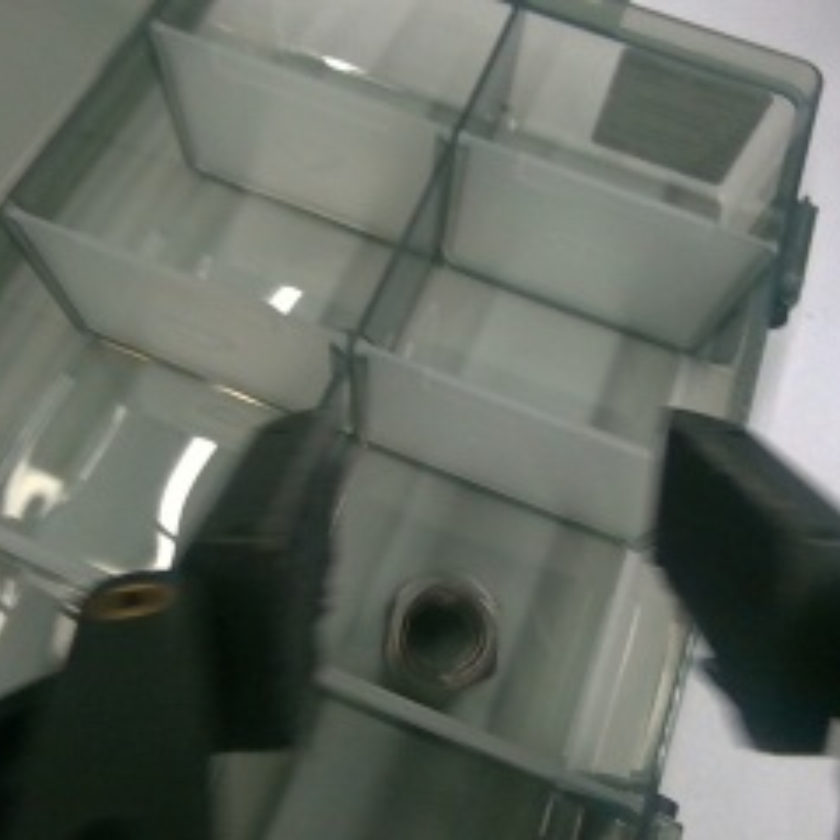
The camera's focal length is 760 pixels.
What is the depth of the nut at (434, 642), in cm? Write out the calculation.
Real size: about 2.0 cm
Opposite edges: (383, 642), (495, 642)
Size in the image = 495 - 383 = 112 px
Distance = focal length * real size / size in the image = 760 * 2.0 / 112 = 13.6 cm
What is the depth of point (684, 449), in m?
0.091
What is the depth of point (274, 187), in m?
0.178
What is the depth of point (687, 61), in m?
0.162
